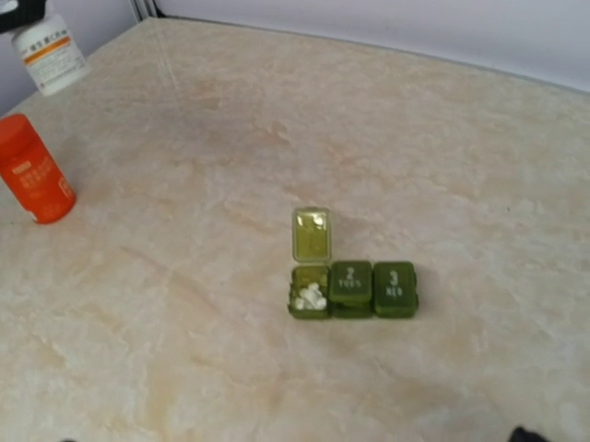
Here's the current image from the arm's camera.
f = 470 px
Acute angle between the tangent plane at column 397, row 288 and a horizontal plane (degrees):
4
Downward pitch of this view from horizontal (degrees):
46
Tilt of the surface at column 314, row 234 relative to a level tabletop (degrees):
46
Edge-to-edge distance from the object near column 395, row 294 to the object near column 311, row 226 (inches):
1
